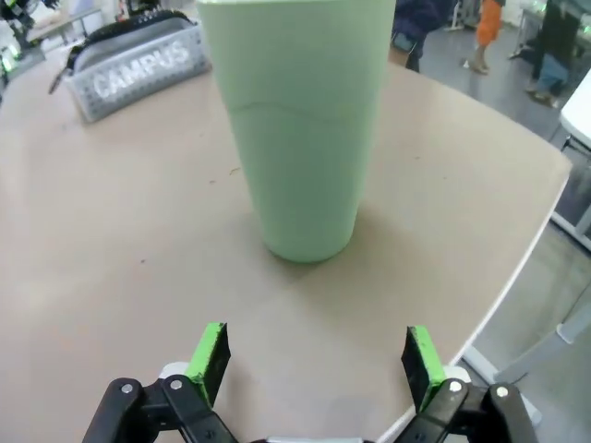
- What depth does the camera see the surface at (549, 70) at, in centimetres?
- I'd say 225.4 centimetres.
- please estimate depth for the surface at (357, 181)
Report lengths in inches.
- It's roughly 6.7 inches from the lens.
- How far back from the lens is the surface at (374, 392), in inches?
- It's about 6.3 inches away.
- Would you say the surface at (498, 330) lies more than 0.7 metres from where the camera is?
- Yes.
